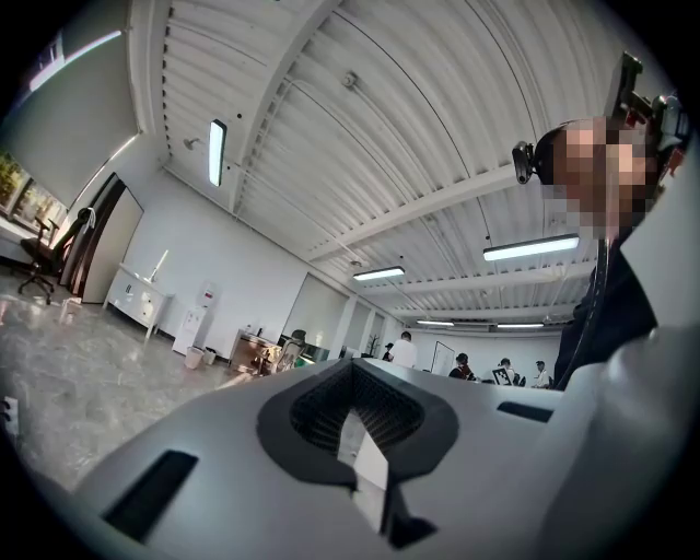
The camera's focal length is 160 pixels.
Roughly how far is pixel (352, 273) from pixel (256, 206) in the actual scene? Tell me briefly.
My estimate is 9.2 feet.

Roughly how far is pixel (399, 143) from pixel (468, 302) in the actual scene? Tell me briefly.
My estimate is 13.2 feet.

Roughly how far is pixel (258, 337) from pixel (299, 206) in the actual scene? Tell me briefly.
My estimate is 8.3 feet.

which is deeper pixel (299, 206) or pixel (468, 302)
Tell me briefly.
Pixel (468, 302), it's more distant.

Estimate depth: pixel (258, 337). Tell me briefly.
About 9.4 feet from the camera.

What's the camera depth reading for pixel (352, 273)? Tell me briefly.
Looks like 14.6 feet.

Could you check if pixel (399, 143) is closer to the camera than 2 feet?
No.

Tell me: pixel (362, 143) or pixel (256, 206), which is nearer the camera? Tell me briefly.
Pixel (362, 143) is closest.

